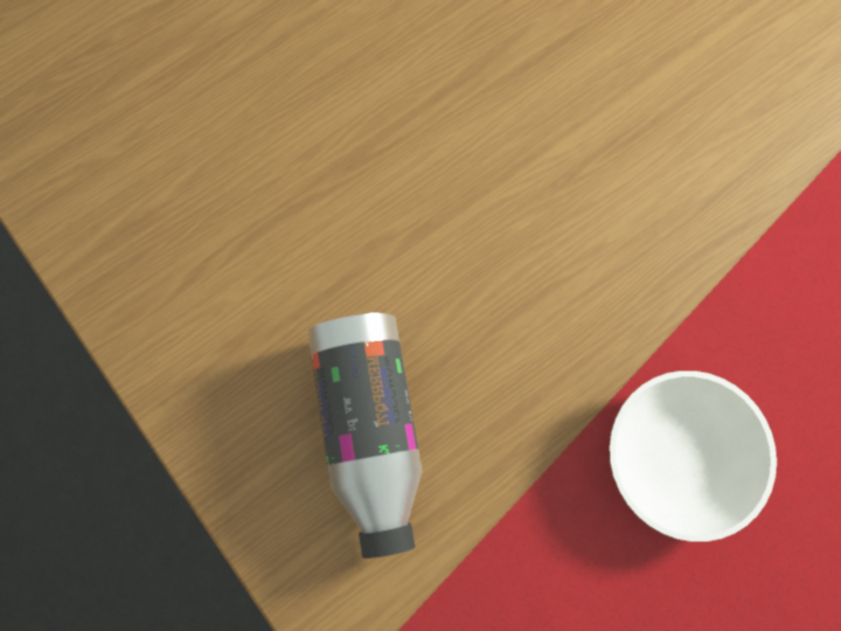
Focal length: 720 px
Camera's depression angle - 79°
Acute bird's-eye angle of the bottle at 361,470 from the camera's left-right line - 80°
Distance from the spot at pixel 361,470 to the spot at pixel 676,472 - 7.6 in
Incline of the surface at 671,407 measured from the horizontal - 23°
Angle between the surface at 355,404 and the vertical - 81°
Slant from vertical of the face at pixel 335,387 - 59°
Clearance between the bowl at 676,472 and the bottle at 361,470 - 4.2 in
